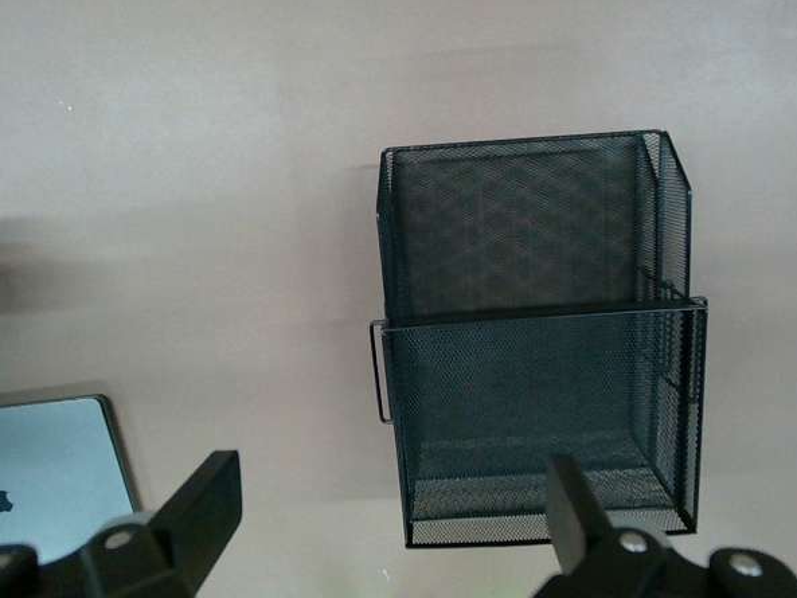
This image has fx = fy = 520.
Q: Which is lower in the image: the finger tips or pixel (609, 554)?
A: Pixel (609, 554).
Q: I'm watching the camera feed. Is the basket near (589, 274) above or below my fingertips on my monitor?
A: Above.
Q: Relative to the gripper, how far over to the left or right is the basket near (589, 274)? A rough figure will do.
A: Right: 18 centimetres.
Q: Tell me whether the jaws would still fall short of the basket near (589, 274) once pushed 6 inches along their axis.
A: Yes.
